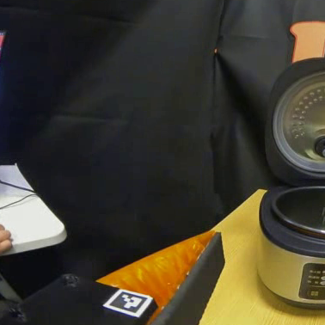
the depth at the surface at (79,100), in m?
About 0.793m from the camera.

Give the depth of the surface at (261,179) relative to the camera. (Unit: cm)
I'd estimate 87.3cm.

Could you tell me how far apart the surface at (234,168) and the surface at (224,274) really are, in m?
Close to 0.588m.

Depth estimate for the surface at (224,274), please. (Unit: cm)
I'd estimate 40.9cm.

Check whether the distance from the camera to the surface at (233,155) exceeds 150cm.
No

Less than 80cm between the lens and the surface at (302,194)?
Yes

